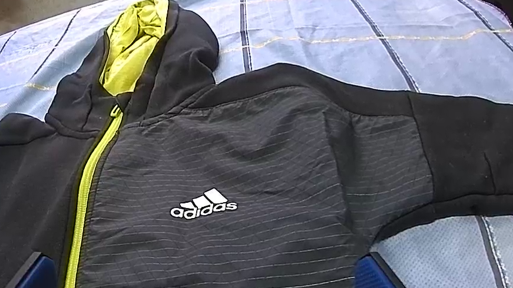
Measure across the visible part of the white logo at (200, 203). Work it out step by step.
True span ~ 3.7 cm
Edge pixels: (170, 211), (226, 198)
Apparent span = sqrt((226 - 170)**2 + (211 - 198)**2) = 57 px
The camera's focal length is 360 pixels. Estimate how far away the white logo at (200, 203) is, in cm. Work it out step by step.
Distance from the camera = focal length * true span / apparent span = 360 * 3.7 / 57 = 23.4 cm
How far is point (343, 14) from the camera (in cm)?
41.8
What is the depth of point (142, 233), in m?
0.216
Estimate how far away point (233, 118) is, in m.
0.284
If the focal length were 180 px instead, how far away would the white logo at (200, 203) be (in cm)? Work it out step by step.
Distance from the camera = focal length * true span / apparent span = 180 * 3.7 / 57 = 11.7 cm
